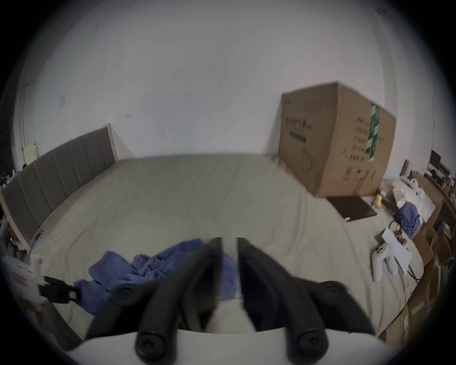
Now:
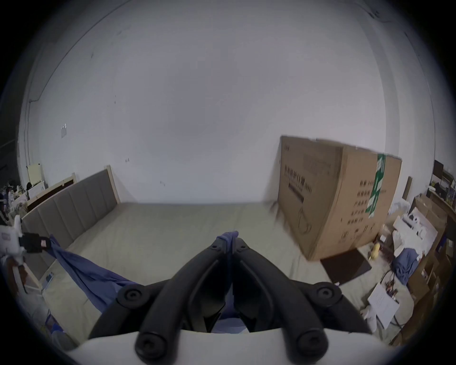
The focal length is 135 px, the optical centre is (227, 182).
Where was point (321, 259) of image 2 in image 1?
[327, 197]
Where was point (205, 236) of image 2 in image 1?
[208, 175]
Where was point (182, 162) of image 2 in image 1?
[185, 113]
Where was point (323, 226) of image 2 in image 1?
[327, 155]
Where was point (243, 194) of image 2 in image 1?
[244, 146]
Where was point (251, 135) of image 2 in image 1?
[253, 88]
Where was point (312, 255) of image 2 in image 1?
[318, 189]
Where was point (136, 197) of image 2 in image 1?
[135, 153]
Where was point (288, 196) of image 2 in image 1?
[289, 144]
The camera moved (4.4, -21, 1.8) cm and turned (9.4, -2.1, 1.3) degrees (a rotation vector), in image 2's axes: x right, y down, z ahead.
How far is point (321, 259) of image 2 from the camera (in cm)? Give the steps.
In image 1: (327, 197)
Lens distortion: too large to triangulate
Depth ≈ 46.2 cm
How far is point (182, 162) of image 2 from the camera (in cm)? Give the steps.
In image 1: (185, 113)
Lens distortion: too large to triangulate
Depth ≈ 96.0 cm
